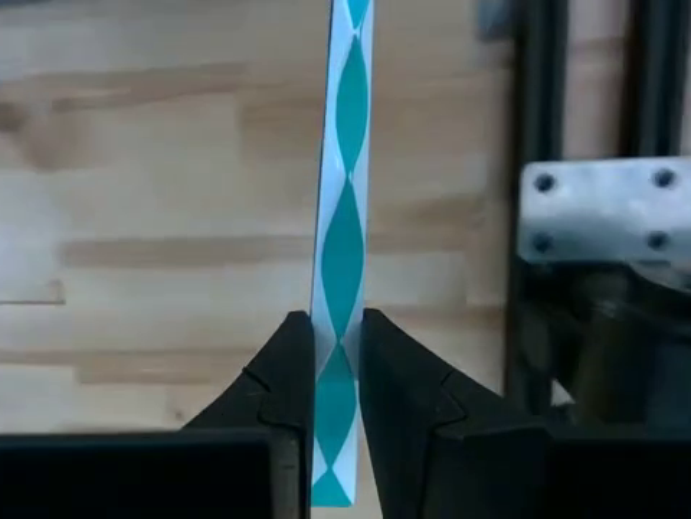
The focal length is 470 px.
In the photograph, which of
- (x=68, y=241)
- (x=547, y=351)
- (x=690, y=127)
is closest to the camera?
(x=547, y=351)

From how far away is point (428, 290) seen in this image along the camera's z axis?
0.924ft

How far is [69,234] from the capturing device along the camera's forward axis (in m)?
0.287

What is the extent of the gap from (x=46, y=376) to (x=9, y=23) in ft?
0.751

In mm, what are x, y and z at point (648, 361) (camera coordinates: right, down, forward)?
(81, 27, 135)

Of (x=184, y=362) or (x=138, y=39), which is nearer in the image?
(x=138, y=39)

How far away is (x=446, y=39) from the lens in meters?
0.254

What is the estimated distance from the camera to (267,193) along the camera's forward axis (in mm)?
276

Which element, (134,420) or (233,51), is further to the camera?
(134,420)

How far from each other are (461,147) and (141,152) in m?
0.187

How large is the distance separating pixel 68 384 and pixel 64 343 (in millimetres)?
29

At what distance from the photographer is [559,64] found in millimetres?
238

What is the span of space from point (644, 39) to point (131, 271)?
0.999ft

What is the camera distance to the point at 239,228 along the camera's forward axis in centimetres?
28.1

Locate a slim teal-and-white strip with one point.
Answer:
(337, 172)

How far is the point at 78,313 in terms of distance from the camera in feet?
0.975

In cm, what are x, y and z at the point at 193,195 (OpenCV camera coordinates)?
(-9.2, -3.9, 27.8)

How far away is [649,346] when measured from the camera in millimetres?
134
